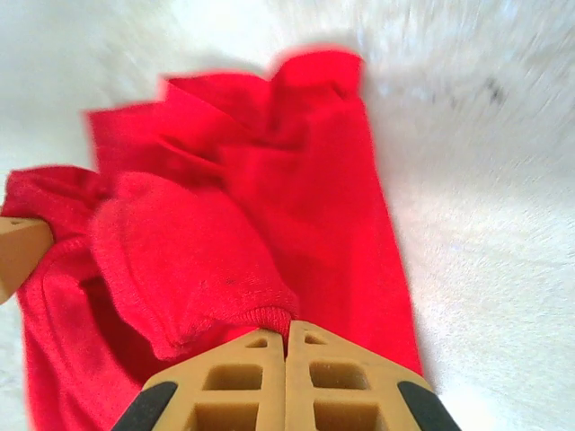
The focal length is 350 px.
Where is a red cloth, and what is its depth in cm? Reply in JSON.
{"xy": [232, 211], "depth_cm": 17.1}
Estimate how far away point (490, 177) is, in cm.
15.8
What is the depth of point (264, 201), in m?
0.189
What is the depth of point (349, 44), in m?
0.183
